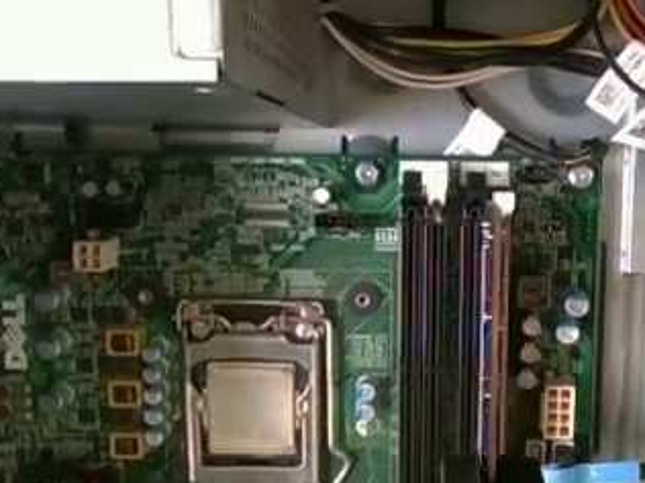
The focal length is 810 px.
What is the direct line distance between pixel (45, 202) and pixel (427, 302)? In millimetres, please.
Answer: 135 mm
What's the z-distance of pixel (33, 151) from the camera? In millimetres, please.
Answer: 291 mm
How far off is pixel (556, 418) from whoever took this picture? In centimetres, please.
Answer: 26 cm
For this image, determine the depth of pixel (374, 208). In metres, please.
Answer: 0.28 m
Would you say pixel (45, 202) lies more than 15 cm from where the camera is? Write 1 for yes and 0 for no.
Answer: 1
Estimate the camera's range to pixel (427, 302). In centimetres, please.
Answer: 27 cm
